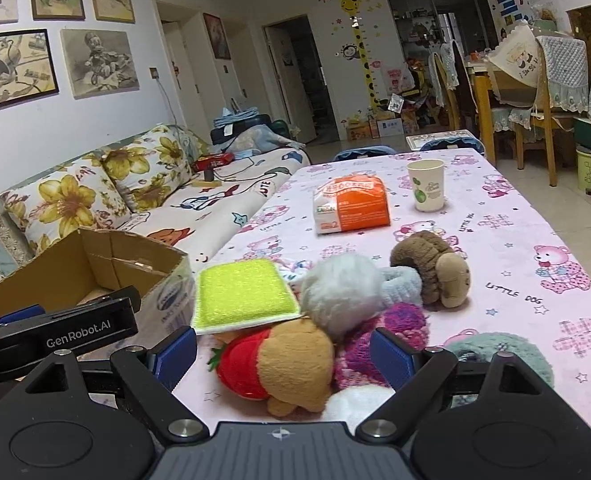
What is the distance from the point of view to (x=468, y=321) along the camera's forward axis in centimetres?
25.5

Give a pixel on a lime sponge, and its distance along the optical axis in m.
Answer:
(243,297), 0.254 m

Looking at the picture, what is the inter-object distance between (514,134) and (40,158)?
247.2cm

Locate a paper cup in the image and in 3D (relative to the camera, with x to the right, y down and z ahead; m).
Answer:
(426, 185), at (0.197, -0.084, 0.461)

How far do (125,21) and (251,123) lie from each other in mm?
1085

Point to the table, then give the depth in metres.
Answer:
(525, 237), 0.345 metres

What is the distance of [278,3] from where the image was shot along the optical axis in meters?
2.992

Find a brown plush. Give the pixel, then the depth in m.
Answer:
(432,266), 0.270 m

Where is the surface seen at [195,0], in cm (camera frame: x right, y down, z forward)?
(-83.6, -206.2, 214.3)

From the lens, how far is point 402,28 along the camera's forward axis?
314.4 centimetres

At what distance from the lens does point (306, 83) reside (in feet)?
12.602

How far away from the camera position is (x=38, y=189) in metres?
0.887

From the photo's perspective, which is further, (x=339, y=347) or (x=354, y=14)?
(x=354, y=14)

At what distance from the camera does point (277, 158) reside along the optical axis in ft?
5.262

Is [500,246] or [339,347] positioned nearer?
[339,347]

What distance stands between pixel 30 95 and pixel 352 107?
3142 mm

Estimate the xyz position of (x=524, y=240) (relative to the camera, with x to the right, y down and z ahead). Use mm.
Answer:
(289, -3, 340)

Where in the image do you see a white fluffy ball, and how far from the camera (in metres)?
(341, 295), 0.213 metres

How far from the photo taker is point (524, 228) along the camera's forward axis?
365 mm

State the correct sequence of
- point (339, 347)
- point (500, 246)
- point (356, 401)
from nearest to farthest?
point (356, 401) → point (339, 347) → point (500, 246)

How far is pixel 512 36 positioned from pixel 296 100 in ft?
9.196

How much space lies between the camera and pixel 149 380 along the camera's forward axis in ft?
0.234
